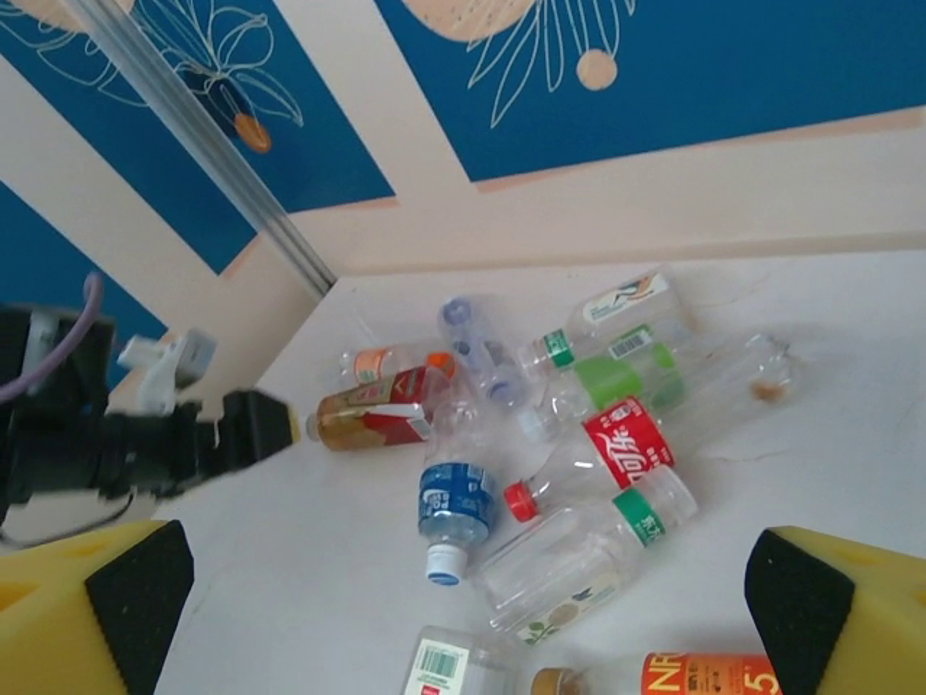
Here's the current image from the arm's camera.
<question>If the robot turned its wrist camera as little as possible so that the red-labelled bottle at 621,449 ended up dead centre, would it turn left or right?
(A) left
(B) right</question>
<answer>B</answer>
<question>Would the red-labelled bottle at 621,449 have to move leftward in the picture to reach its centre?
(A) no
(B) yes</question>
<answer>B</answer>
